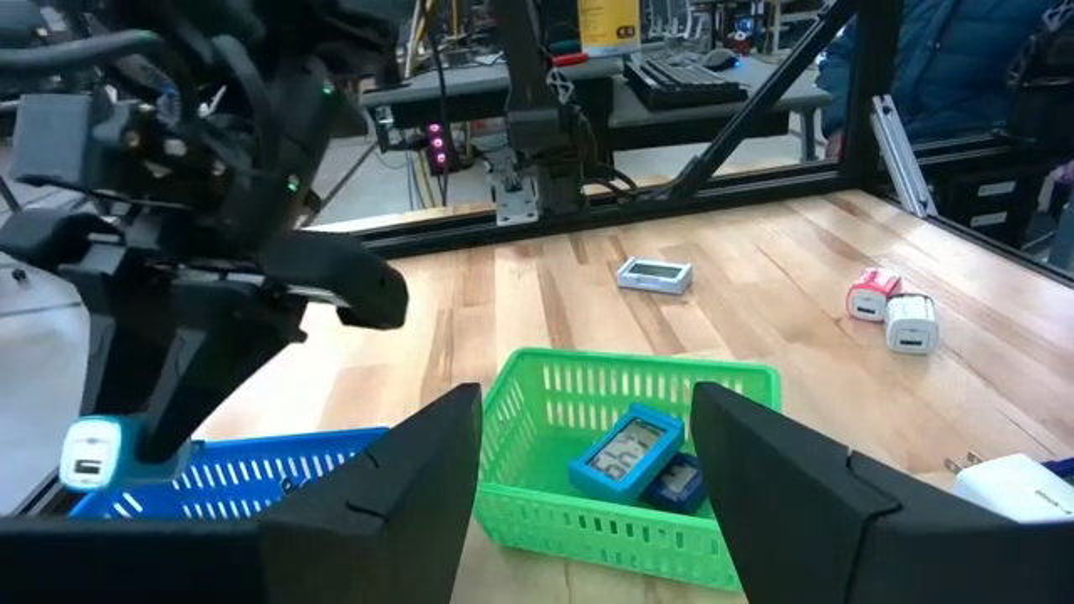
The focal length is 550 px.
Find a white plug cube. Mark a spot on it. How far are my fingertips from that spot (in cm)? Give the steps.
Where the fingertips would meet: at (592, 401), depth ≈ 11.0 cm
White plug cube: at (912, 307), depth ≈ 37.1 cm
Ahead = object depth − fingertip depth = 37.1 − 11.0 = 26.1 cm
Right of the fingertips ≈ 24.5 cm
Down from the fingertips ≈ -1.8 cm
Distance = √(ahead² + right² + down²) = √(26.1² + 24.5² + (-1.8)²) = 35.8 cm
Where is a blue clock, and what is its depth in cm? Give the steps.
Pixel: (621, 463)
Edges: (608, 433), (653, 478)
Span in the image = √((653 − 608)² + (478 − 433)²) = 64 px
Real span ≈ 3.4 cm
Depth = focal length × real span ÷ span in the image = 550 × 3.4 ÷ 64 = 29.2 cm
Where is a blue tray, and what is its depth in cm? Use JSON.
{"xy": [237, 479], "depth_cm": 29.1}
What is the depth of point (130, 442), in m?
0.213
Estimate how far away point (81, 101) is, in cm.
18.6
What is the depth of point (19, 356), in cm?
249.6
